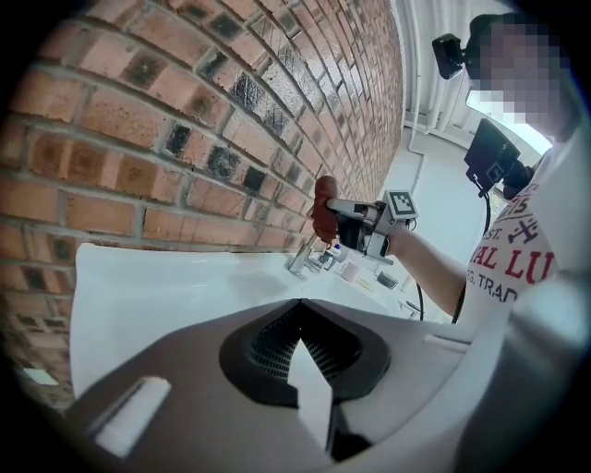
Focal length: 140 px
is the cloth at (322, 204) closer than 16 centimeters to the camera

no

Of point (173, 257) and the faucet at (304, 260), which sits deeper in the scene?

faucet at (304, 260)

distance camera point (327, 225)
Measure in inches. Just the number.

11.3

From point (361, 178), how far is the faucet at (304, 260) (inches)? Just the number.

25.3

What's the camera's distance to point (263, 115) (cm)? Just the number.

20.0

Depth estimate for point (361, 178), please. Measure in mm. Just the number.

766

